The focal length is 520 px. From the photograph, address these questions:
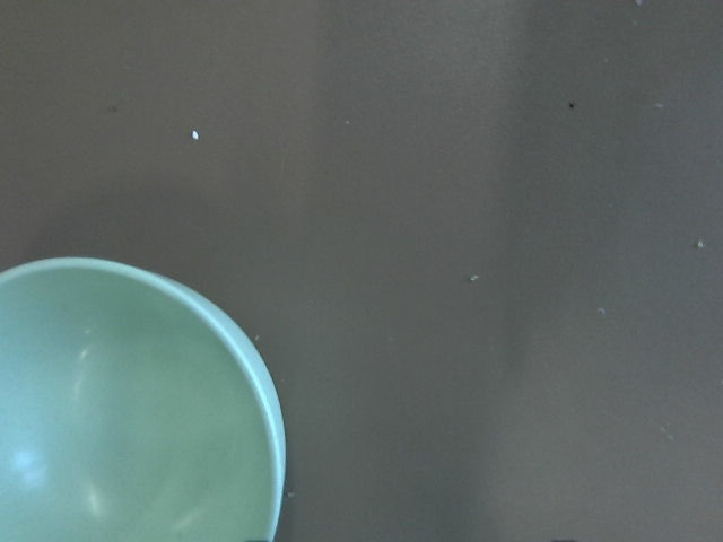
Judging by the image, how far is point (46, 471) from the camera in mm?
216

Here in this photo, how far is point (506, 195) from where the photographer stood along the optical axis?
0.660 ft

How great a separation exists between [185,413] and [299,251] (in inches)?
3.35

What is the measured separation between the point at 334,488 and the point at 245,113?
0.159 m

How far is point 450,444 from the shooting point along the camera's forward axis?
211 millimetres

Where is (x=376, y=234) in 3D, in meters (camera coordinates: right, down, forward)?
(0.006, -0.014, 0.208)

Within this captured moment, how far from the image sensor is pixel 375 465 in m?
0.216

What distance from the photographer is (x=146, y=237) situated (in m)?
0.220

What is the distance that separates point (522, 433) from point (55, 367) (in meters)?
0.190

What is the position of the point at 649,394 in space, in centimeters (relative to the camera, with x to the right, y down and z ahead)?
(11.0, 4.8, 20.0)

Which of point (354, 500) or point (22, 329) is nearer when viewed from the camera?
point (22, 329)

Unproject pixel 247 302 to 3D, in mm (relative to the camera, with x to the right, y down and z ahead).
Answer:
(-48, 14, 217)

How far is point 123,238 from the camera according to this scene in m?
0.221

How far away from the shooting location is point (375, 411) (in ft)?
0.701

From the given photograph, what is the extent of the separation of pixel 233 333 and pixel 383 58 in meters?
0.121

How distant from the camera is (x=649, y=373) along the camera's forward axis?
0.200 metres

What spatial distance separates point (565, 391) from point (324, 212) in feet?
0.387

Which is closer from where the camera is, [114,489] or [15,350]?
[15,350]

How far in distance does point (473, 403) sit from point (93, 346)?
0.158m

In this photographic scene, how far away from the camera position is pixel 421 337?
0.686 feet
